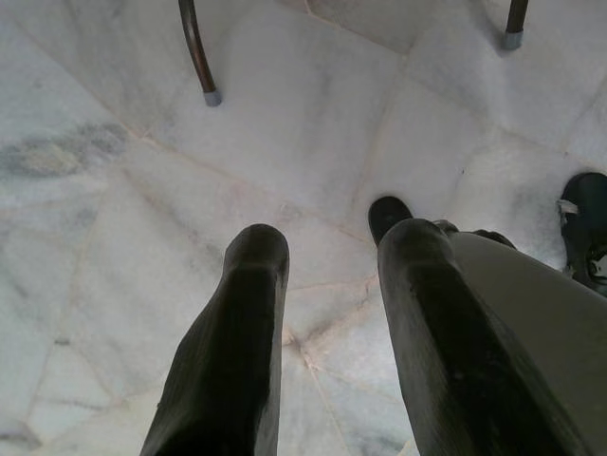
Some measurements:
**Question:** How far would I have to move to get from the pale tiled floor seen at (115, 189) to the point at (560, 110) in a straight line? (in inches) Leave out the unit.
**Answer:** 26.3

**Question:** Is the pale tiled floor seen at (115, 189) less than 11 inches from the camera?
**Answer:** no

**Question:** How far away does the point at (90, 123) sit from the point where this was shot? (in inches) Leave out the unit.
**Answer:** 23.8

**Question:** In the actual world, the point at (90, 123) is how far from the point at (49, 256)? (in inches) Leave out the unit.
**Answer:** 9.3

**Question:** Identify the one closer to the camera: the point at (155, 333) or the point at (560, 110).
**Answer:** point at (560, 110)

**Question:** How far is the point at (89, 306) from where the picture was taken? (in inches) Leave out the unit.
**Answer:** 25.5

